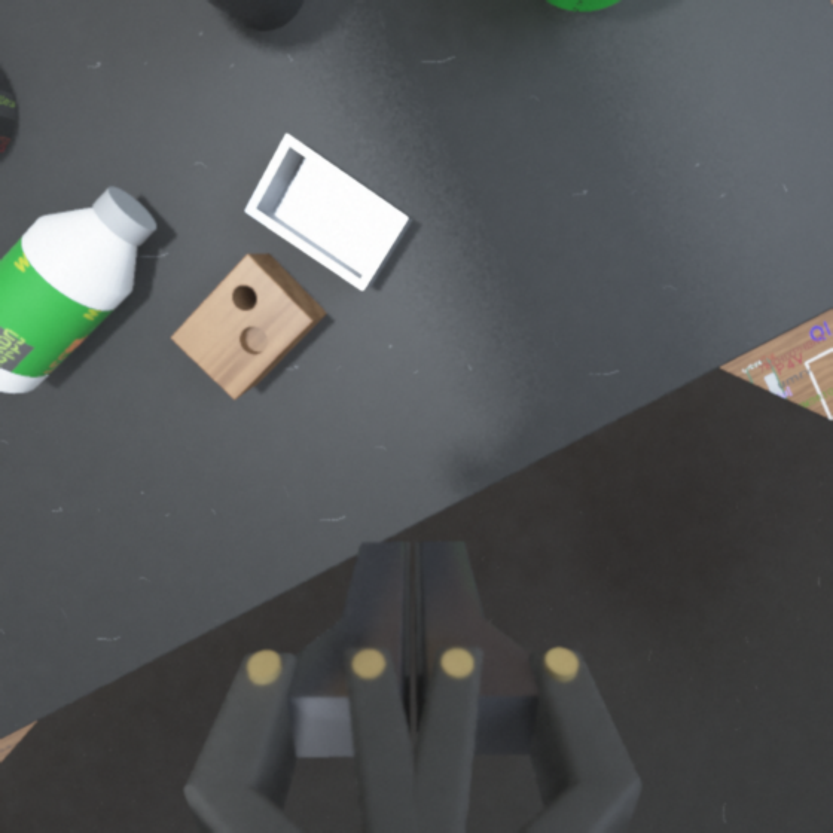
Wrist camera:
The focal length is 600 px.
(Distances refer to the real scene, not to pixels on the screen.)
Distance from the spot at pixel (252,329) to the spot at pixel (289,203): 0.08 m
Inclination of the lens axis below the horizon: 74°
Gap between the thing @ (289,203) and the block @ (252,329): 0.02 m
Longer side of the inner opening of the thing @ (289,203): 0.07 m
